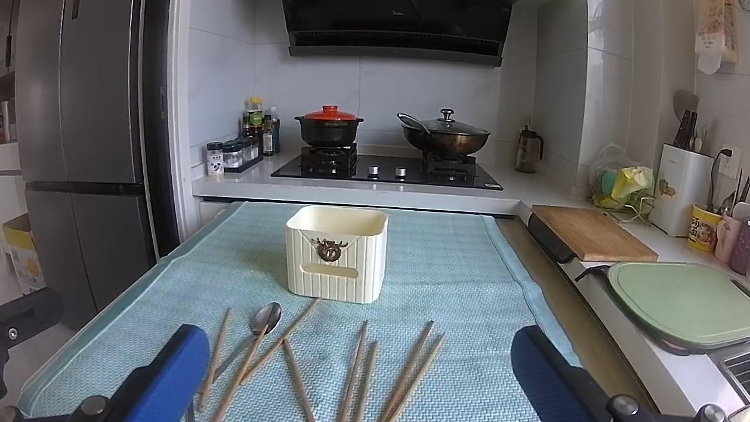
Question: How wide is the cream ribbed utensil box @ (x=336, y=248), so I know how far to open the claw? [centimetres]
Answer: 16.2 centimetres

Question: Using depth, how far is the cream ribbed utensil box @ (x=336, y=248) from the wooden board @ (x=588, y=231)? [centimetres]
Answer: 57.6 centimetres

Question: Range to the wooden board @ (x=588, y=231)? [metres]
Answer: 0.717 metres

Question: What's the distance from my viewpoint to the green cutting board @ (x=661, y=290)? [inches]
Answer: 18.4 inches

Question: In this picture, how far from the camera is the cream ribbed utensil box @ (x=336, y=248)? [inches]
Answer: 22.7 inches

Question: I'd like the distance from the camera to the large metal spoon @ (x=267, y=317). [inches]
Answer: 20.8 inches

